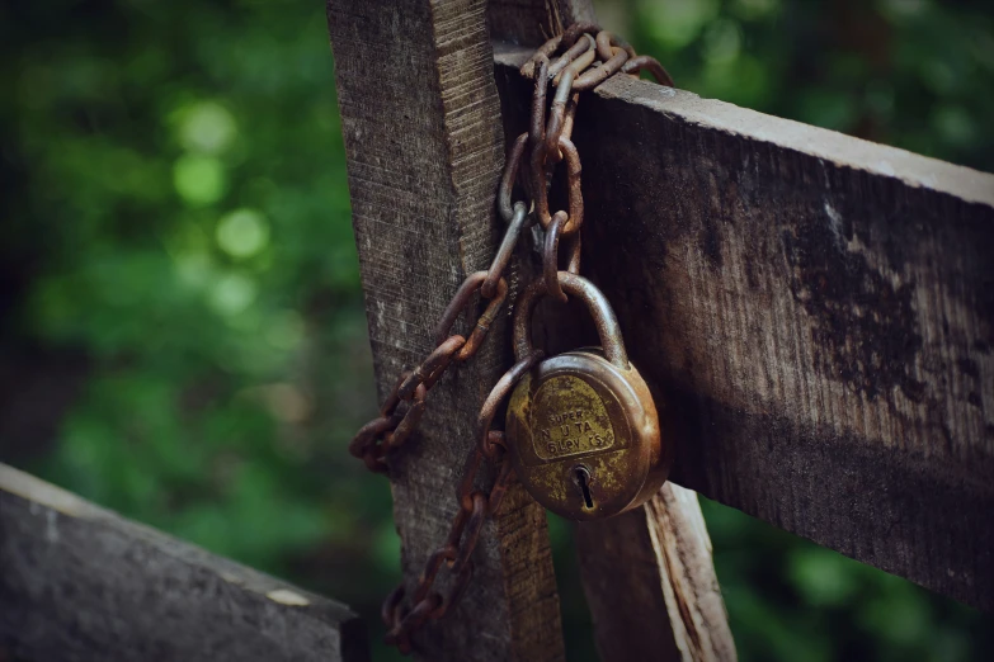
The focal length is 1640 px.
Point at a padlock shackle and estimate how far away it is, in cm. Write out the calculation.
Position in the image: (592, 305)
Edge pixels: (516, 305), (620, 327)
Apparent size = sqrt((620 - 516)^2 + (327 - 305)^2) = 106 px
Actual size ≈ 4.0 cm
Depth = focal length * actual size / apparent size = 1640 * 4.0 / 106 = 61.9 cm
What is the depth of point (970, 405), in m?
0.539
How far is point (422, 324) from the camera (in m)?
0.653
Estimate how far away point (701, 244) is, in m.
0.595
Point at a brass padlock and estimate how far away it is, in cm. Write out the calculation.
Position in the image: (584, 419)
Edge pixels: (559, 272), (604, 515)
Apparent size = sqrt((604 - 559)^2 + (515 - 272)^2) = 247 px
Actual size ≈ 9.3 cm
Depth = focal length * actual size / apparent size = 1640 * 9.3 / 247 = 61.7 cm
